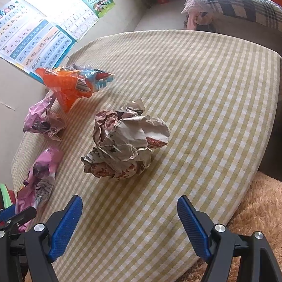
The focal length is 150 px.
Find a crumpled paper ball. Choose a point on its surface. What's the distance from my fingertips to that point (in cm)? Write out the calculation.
Where the fingertips would meet: at (131, 200), depth ≈ 12.9 cm
Crumpled paper ball: at (125, 144), depth ≈ 12.2 cm
Ahead = object depth - fingertip depth = 12.2 - 12.9 = -0.7 cm
Right of the fingertips ≈ -0.5 cm
Down from the fingertips ≈ -4.9 cm
Straight-line distance = √(ahead² + right² + down²) = √((-0.7)² + (-0.5)² + (-4.9)²) = 5.0 cm
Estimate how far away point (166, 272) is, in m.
0.111
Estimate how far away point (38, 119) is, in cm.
22.5
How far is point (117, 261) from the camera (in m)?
0.138
